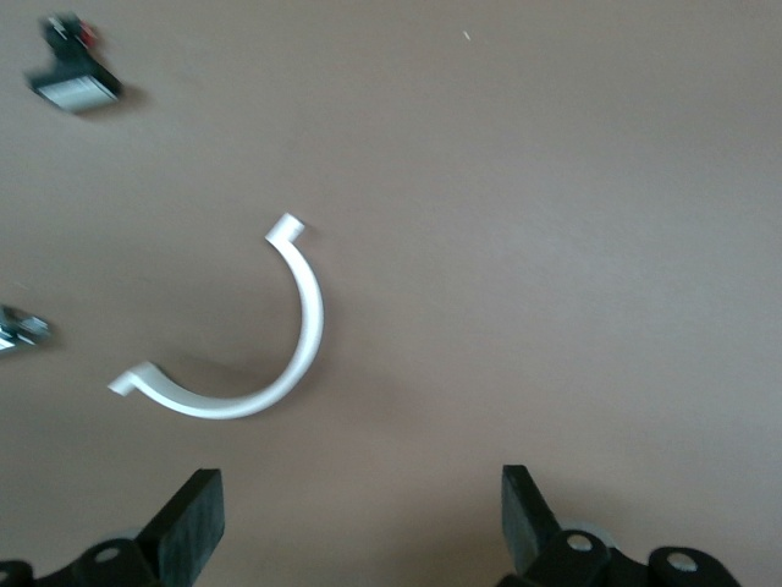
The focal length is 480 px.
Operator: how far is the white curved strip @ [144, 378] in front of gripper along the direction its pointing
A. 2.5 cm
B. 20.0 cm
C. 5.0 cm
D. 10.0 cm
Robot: B.
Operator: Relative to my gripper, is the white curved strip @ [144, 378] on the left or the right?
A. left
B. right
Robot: A.
